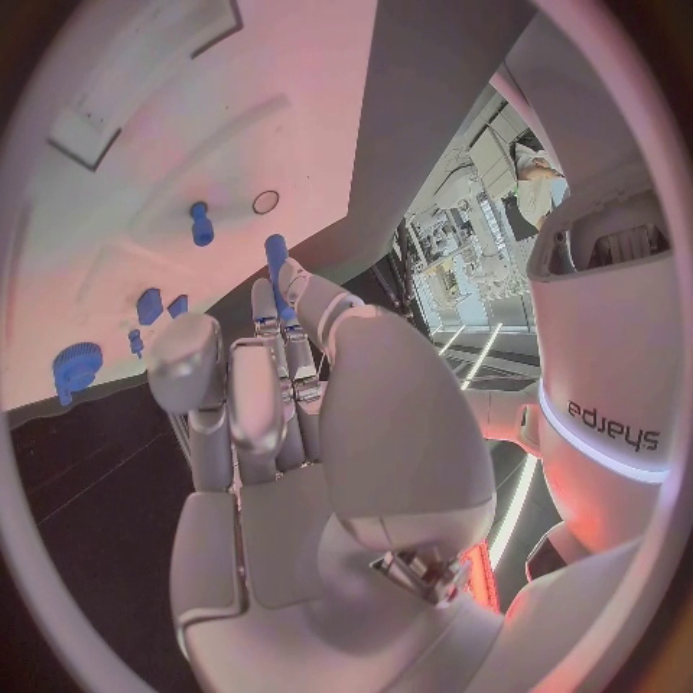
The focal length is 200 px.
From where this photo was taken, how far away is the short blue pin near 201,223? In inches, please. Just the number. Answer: 3.5
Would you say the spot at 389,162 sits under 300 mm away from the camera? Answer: yes
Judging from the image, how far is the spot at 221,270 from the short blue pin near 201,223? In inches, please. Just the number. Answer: 3.7
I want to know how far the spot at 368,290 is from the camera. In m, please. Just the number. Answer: 0.714
